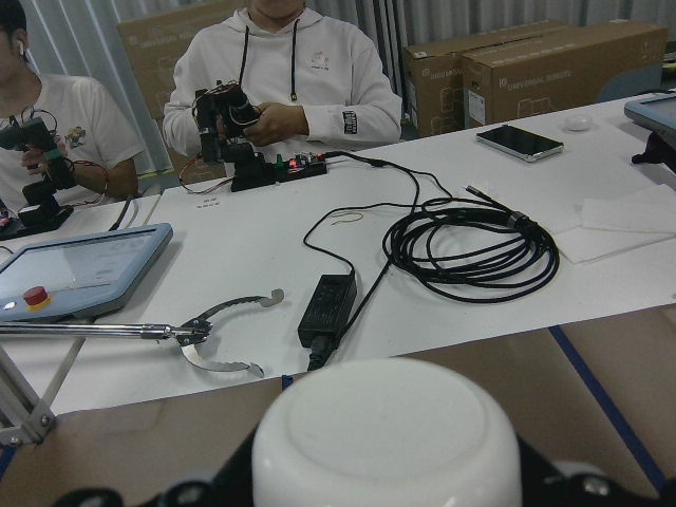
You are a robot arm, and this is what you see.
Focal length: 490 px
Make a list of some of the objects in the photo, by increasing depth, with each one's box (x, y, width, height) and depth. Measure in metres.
- black power adapter: [298, 271, 59, 100]; 0.558 m
- metal grabber claw: [0, 288, 284, 89]; 0.605 m
- coiled black cable: [382, 187, 178, 116]; 0.632 m
- white paper napkin: [555, 185, 121, 78]; 0.660 m
- blue-gray tablet device: [0, 223, 173, 99]; 0.740 m
- black smartphone: [476, 125, 88, 37]; 0.893 m
- brown cardboard box: [463, 20, 205, 107]; 2.428 m

